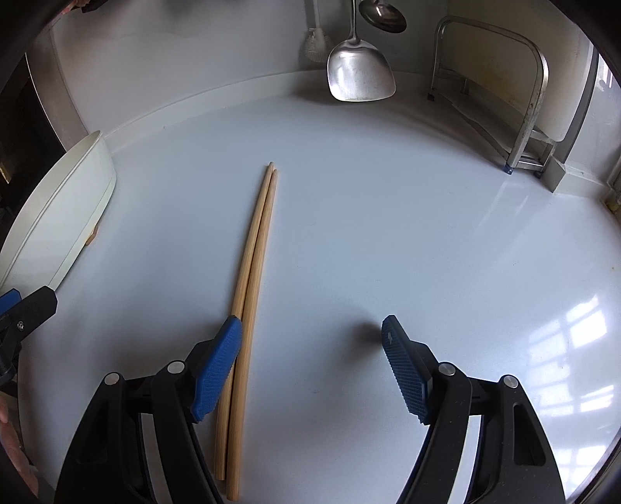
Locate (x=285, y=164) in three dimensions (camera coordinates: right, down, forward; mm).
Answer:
(-25, -88, 202)

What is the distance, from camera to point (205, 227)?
170 mm

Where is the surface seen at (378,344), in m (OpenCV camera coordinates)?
(0.035, 0.043, 0.116)

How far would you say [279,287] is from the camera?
0.139 meters

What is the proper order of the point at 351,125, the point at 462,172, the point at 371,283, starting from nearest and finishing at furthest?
the point at 371,283 < the point at 462,172 < the point at 351,125

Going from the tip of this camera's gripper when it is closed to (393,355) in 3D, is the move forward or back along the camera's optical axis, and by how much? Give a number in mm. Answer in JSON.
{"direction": "back", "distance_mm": 33}

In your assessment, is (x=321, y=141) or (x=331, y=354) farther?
(x=321, y=141)

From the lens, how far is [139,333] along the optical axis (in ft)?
0.413

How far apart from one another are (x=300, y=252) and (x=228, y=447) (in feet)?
0.405

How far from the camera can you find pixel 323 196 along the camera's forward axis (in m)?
0.176

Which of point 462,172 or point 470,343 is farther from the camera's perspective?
point 462,172

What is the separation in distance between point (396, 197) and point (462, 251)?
6.5cm

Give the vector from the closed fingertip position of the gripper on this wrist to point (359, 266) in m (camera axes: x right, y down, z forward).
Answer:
(0.027, -0.034, 0.013)

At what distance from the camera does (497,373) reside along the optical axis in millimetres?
96

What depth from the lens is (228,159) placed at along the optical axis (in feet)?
0.715

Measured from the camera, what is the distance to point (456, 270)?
0.443ft

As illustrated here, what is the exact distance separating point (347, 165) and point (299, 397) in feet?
0.595

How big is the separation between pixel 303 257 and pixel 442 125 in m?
0.267

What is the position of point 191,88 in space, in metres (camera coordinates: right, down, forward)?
(-0.204, -0.292, 0.280)

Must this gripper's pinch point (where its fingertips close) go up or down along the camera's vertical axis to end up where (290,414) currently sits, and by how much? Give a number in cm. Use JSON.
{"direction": "down", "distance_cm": 3.9}

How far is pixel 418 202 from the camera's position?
16.8 centimetres

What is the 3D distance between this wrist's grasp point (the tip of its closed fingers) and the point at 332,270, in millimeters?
36

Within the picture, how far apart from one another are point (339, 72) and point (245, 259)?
0.267 metres

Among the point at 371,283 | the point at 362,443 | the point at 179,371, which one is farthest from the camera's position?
the point at 371,283

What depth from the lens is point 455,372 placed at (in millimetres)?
67

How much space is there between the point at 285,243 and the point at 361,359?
86mm

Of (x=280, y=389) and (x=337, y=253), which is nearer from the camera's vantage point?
(x=280, y=389)
